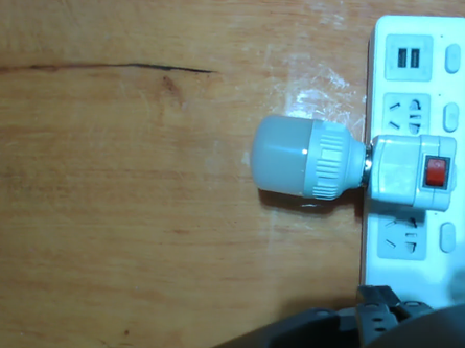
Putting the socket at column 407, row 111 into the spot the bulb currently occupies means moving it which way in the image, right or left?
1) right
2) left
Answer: 2) left
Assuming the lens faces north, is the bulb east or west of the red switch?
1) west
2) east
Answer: 1) west
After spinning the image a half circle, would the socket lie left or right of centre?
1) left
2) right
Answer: 1) left
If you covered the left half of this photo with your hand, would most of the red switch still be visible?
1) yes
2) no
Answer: 1) yes
